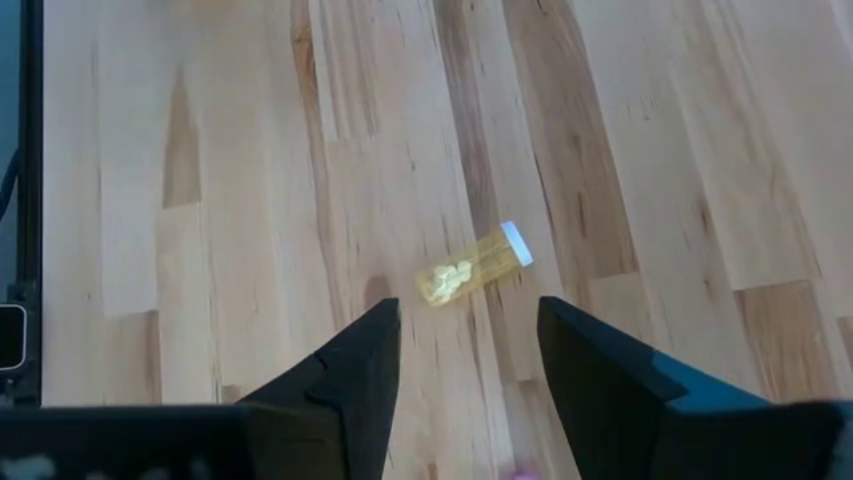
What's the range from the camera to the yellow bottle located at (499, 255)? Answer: 25.1 centimetres
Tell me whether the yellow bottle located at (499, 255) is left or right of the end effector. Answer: right
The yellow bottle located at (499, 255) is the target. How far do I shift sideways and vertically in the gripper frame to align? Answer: 2.6 centimetres to the right / 4.1 centimetres down
